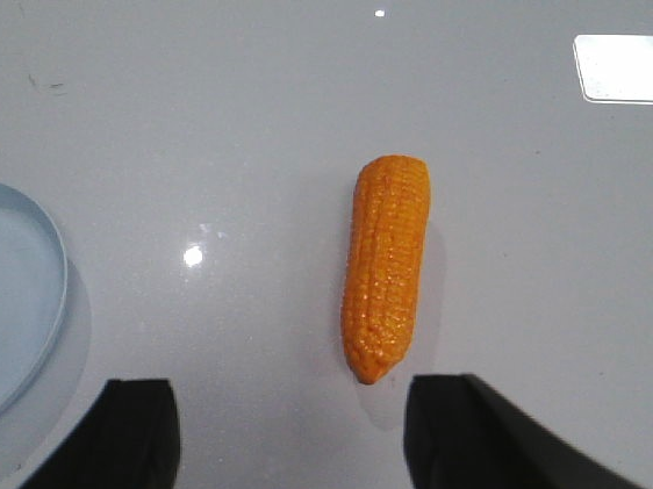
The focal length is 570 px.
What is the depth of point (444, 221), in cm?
35.8
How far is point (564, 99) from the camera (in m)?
0.400
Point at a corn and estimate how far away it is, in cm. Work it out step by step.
Position in the image: (385, 266)
Edges: (347, 265), (421, 273)
Span in the image = √((421 - 347)² + (273 - 265)²) = 74 px
Real span ≈ 3.9 cm
Depth = focal length × real span / span in the image = 570 × 3.9 / 74 = 30.0 cm
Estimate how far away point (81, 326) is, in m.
0.337
